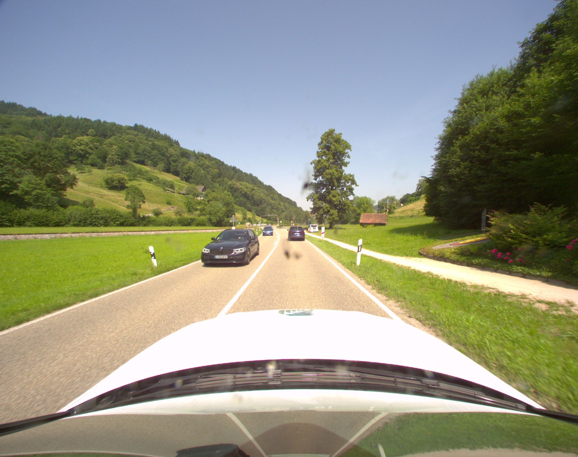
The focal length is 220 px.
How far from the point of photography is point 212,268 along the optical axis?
8283 mm

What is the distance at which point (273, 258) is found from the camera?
1054 cm

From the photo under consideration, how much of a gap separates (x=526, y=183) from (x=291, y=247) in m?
14.5

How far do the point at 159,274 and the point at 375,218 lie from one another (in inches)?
2149

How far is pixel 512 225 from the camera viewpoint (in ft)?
23.7

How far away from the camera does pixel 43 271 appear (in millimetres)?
10357

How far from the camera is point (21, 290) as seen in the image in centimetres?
724

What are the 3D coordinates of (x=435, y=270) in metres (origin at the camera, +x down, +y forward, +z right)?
(1.44, 7.27, 4.77)

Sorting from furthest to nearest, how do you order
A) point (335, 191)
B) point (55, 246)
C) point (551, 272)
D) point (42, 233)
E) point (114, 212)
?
point (114, 212) → point (335, 191) → point (42, 233) → point (55, 246) → point (551, 272)

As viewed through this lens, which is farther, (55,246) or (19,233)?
(19,233)

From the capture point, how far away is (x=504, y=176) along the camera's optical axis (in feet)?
48.3

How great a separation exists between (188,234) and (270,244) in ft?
106

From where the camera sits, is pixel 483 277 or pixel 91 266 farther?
pixel 91 266

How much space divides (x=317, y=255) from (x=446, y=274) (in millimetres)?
6106

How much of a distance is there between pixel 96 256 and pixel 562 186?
29097 mm

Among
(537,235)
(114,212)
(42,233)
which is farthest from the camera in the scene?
(114,212)

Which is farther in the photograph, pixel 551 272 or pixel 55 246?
pixel 55 246

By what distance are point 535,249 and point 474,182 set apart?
11.6 m

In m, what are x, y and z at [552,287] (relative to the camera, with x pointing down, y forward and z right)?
(1.32, 4.85, 5.81)

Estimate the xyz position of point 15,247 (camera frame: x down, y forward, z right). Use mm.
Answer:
(1852, 20041, -25674)

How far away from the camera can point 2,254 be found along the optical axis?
636 inches

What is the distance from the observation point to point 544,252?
678 centimetres

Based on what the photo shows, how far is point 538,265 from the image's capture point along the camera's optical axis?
6.15m
